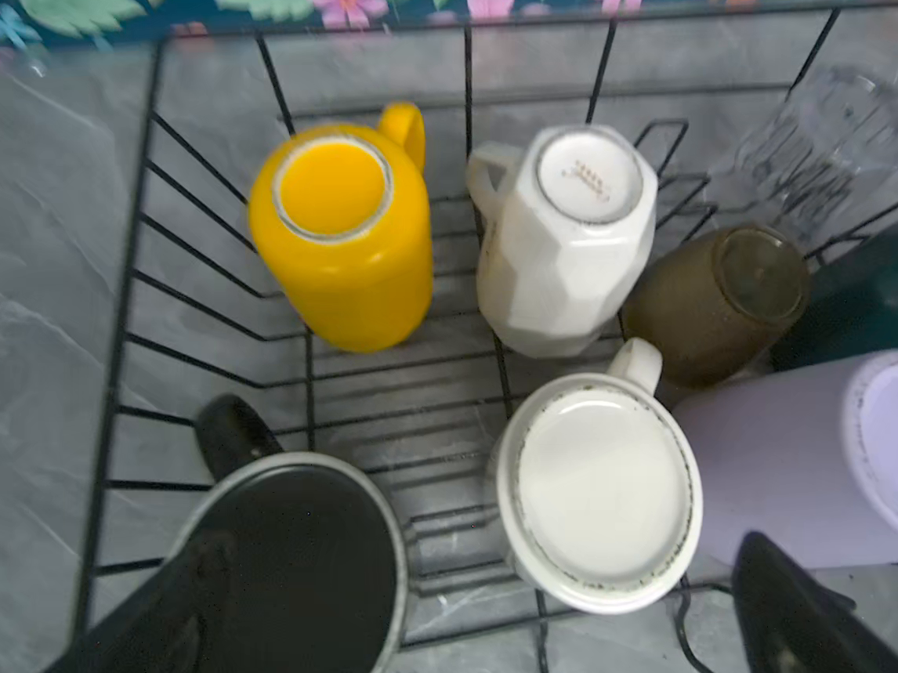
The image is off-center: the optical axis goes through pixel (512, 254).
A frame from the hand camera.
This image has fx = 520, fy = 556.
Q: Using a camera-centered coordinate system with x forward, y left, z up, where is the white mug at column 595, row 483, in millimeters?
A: (204, -43, -79)
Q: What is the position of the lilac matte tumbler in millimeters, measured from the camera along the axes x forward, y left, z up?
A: (166, -120, -57)
